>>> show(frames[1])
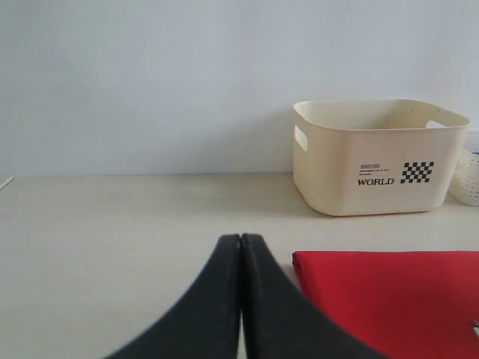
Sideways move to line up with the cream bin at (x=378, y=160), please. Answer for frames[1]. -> Right 19.5 cm.
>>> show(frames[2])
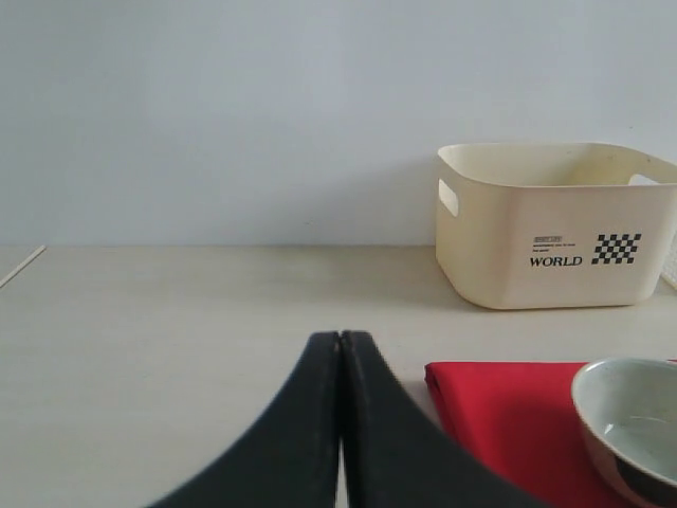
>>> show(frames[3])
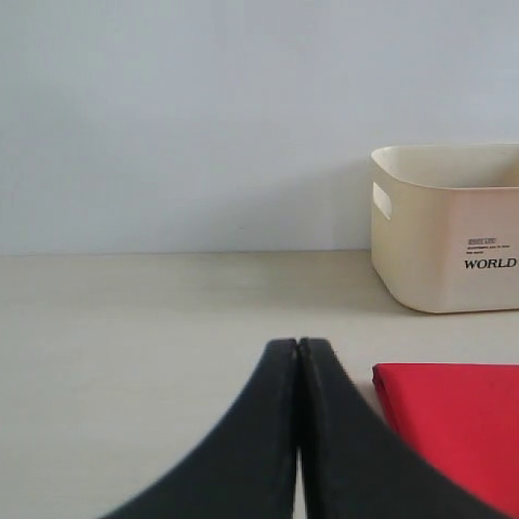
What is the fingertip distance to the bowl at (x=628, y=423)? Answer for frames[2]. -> Roughly 30.7 cm.
